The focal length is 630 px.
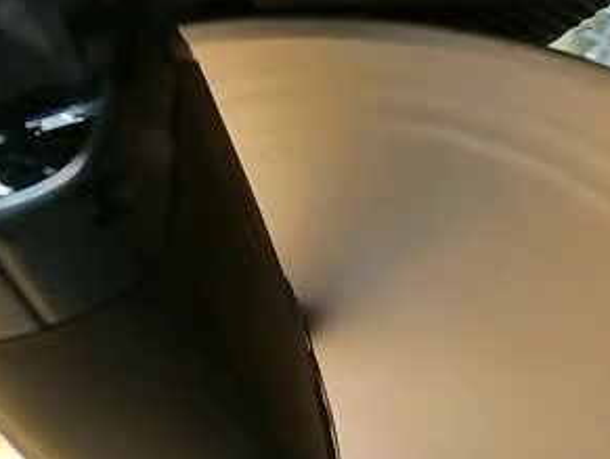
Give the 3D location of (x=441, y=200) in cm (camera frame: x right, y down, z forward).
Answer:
(2.4, -0.5, 11.5)

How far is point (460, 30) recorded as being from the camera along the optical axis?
0.296 feet

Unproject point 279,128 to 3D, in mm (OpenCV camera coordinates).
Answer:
(-4, -17, 111)

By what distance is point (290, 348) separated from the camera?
3.39 inches

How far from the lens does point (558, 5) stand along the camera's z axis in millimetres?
82

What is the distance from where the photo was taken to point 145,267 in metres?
0.065

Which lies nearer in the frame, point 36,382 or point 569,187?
point 36,382

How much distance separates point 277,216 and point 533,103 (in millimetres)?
51

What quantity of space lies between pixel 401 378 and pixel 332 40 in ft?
0.246

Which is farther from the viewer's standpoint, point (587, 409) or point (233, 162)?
point (587, 409)

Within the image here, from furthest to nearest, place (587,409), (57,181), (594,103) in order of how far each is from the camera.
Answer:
(587,409)
(594,103)
(57,181)

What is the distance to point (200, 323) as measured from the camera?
0.071 meters

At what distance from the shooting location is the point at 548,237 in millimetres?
111

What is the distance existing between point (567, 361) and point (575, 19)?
2.68 inches

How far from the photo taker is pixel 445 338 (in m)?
0.131

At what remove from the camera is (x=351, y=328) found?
137 mm

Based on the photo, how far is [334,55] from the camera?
10.2 centimetres

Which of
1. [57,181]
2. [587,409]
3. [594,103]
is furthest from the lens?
[587,409]

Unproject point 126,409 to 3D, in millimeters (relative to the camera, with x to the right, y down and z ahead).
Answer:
(-21, 21, 73)

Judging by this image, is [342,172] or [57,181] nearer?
[57,181]

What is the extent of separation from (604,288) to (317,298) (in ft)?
0.185

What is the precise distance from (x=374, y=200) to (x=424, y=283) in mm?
21

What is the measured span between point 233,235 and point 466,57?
0.143 ft
